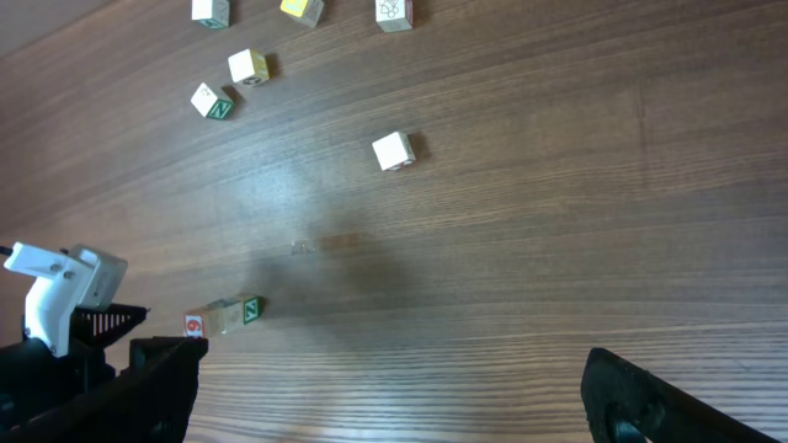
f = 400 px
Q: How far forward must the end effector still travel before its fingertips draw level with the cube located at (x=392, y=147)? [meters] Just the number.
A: 0.33
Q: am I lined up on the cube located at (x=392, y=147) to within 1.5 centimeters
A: nope
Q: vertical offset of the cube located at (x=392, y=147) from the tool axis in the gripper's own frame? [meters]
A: down by 0.03
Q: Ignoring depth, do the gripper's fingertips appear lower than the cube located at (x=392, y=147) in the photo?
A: yep
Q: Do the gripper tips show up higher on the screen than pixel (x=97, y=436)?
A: yep
